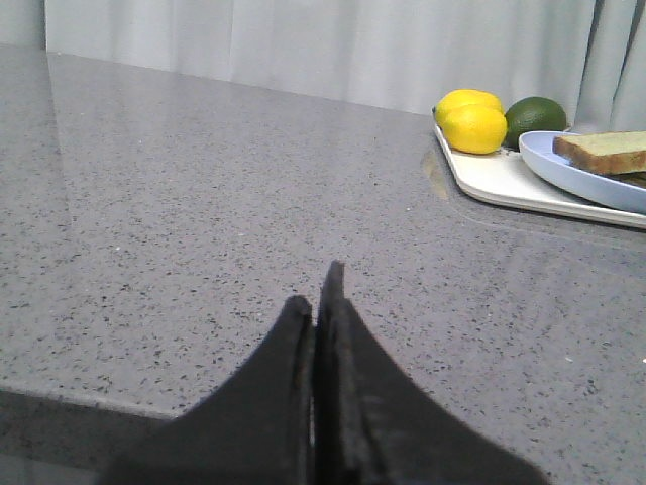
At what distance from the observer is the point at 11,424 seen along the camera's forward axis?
18.9 centimetres

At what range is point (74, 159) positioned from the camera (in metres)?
0.403

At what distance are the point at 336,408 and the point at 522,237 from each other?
0.342 meters

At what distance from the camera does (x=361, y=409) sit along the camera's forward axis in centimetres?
6.8

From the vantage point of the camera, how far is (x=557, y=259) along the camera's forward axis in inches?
14.04

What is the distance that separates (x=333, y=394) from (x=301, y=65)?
70.8 cm

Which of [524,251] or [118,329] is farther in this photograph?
[524,251]

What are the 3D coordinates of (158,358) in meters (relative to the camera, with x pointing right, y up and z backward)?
(-0.071, -0.058, -0.215)

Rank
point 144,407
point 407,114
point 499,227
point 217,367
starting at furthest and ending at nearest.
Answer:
point 407,114 → point 499,227 → point 217,367 → point 144,407

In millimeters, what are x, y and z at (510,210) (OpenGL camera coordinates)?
(162, 10, -433)

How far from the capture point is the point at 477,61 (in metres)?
0.722

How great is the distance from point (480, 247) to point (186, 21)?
0.574 metres

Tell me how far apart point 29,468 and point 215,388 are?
0.243ft

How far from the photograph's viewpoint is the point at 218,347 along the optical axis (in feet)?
0.745

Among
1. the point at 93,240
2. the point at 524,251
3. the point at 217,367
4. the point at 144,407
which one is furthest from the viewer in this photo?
the point at 524,251

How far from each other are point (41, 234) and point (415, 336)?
0.221 metres

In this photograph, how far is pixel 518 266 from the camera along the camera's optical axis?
33.9 cm

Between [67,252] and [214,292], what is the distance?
0.294ft

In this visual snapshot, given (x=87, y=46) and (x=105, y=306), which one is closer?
(x=105, y=306)

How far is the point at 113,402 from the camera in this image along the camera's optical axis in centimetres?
19.2

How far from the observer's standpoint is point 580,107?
29.02 inches

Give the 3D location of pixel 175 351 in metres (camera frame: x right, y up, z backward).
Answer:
(-0.065, -0.057, -0.221)

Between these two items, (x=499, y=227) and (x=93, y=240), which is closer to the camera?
(x=93, y=240)
